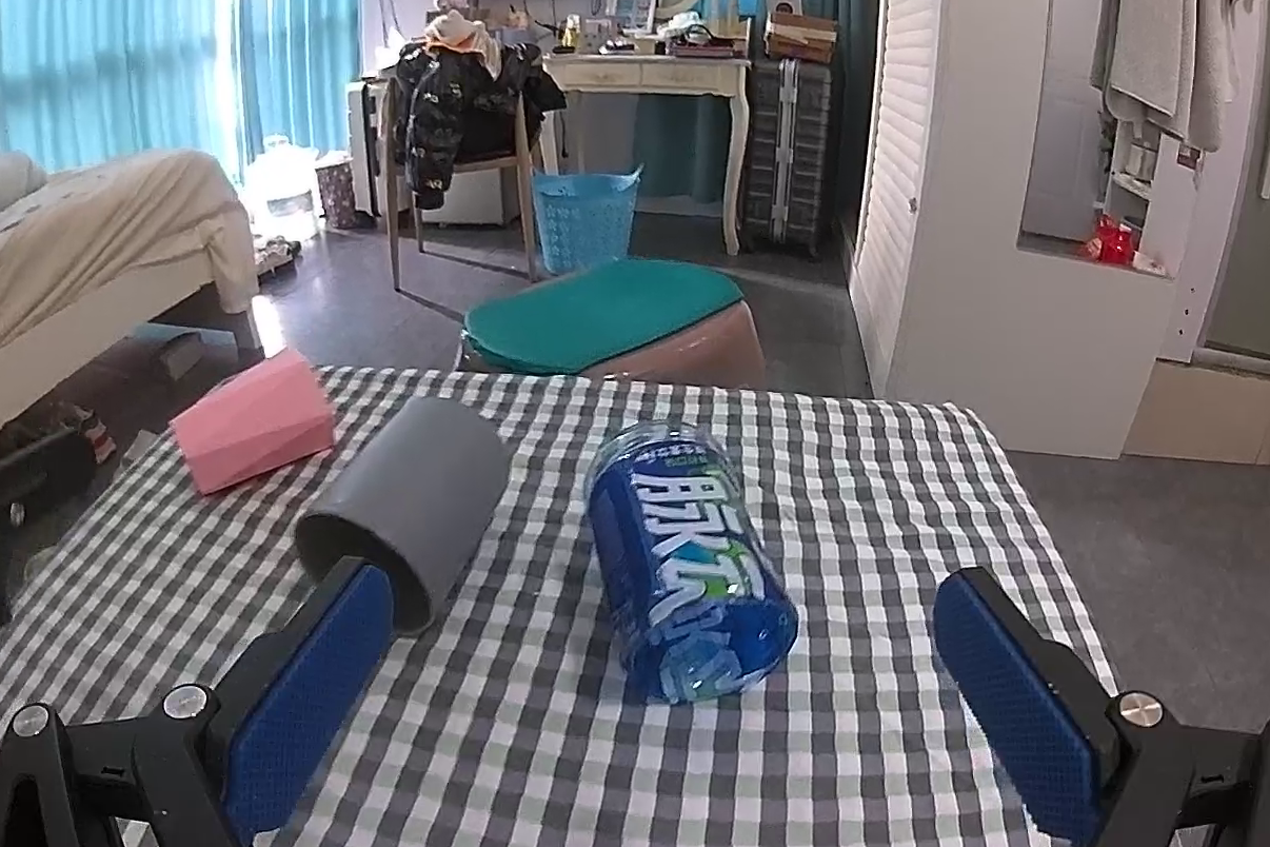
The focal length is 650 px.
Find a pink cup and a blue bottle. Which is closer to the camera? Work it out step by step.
Pink cup: pixel (253, 432), depth ≈ 32.1 cm
Blue bottle: pixel (683, 565), depth ≈ 22.1 cm
Comparison: 22.1 < 32.1
Closer to the camera: blue bottle
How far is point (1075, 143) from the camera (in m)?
0.965
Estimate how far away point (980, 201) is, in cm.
103.7
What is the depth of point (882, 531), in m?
0.329
